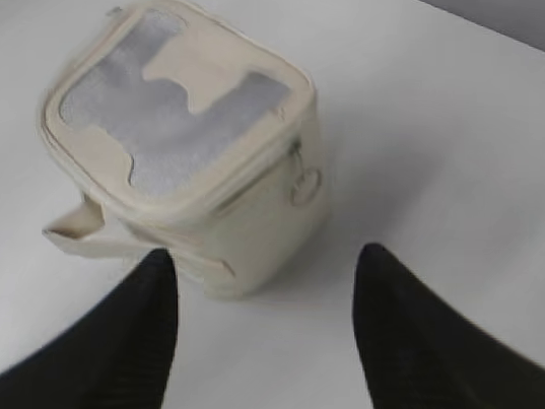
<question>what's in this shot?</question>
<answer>A cream, rounded boxy case or bag with a grey patterned top and a small ring on its side sits on a pale surface, with two dark gripper fingers at the bottom edge.</answer>
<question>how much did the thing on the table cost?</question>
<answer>can't tell from a photo</answer>
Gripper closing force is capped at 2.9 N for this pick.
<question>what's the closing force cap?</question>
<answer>2.9 N</answer>
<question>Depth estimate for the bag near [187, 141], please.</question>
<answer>290 mm.</answer>
